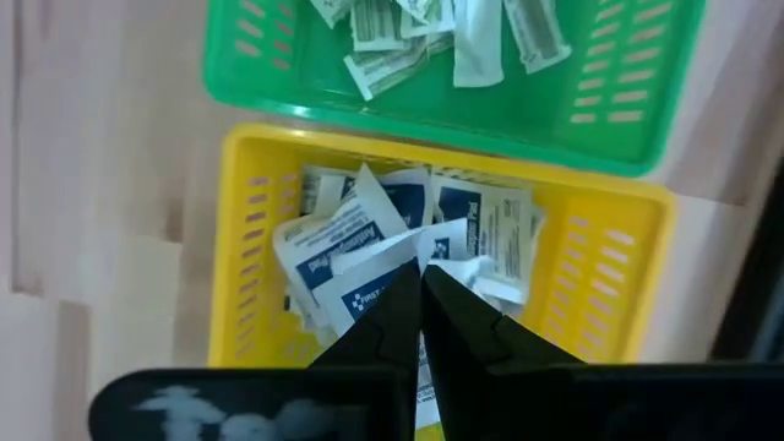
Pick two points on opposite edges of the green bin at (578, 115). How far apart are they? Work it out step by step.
Physical size: about 15.0 cm
Opposite edges: (207, 88), (679, 88)
Size in pixels = 679 - 207 = 472 px
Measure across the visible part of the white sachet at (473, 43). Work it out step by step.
Physical size: about 2.0 cm
Opposite edges: (455, 43), (500, 43)
Size in pixels = 500 - 455 = 45 px
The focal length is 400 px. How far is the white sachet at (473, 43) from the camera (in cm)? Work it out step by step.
Depth = focal length * physical size / size in pixels = 400 * 2.0 / 45 = 17.8 cm
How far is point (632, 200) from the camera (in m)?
0.136
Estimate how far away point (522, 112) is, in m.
0.178
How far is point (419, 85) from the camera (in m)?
0.177
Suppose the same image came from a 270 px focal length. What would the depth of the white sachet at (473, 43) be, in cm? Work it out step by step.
Depth = focal length * physical size / size in pixels = 270 * 2.0 / 45 = 12.0 cm
